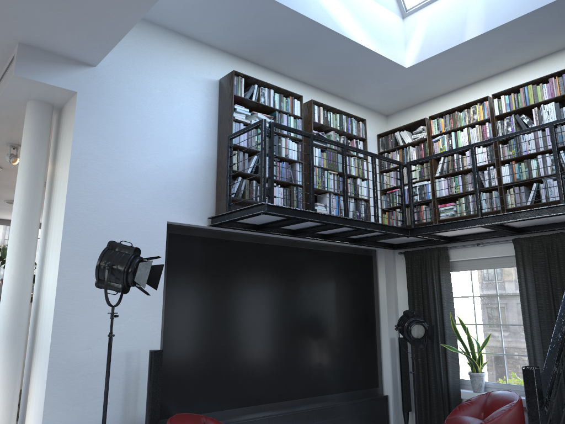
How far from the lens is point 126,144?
4.74 m

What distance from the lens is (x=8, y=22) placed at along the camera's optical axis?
3.98 meters

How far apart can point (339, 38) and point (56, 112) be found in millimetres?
3135

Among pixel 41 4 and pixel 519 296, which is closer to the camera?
pixel 41 4

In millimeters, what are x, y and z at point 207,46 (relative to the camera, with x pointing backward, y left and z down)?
(-5614, 858, -1679)

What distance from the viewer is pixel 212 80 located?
5.57 meters

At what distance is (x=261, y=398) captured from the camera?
17.5ft

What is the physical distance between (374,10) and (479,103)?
1765mm

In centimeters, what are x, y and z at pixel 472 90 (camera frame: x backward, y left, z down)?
(-657, -255, -137)

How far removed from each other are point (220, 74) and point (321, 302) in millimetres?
3043

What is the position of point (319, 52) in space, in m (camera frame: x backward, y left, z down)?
(-5.77, -0.44, -1.66)

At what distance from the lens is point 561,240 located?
17.5ft

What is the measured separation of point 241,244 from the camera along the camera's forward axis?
218 inches

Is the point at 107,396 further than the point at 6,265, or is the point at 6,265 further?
the point at 6,265

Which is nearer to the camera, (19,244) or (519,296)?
(19,244)

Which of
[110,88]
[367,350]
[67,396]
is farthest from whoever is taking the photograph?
[367,350]

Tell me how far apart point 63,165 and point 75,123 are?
0.41 meters

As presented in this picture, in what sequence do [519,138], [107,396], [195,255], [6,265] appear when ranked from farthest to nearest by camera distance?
[519,138]
[195,255]
[6,265]
[107,396]

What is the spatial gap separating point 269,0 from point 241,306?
3.22 m

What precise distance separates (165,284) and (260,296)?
1185 mm

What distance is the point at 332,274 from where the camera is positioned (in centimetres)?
638

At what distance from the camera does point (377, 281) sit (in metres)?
6.92

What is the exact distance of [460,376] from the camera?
20.4ft
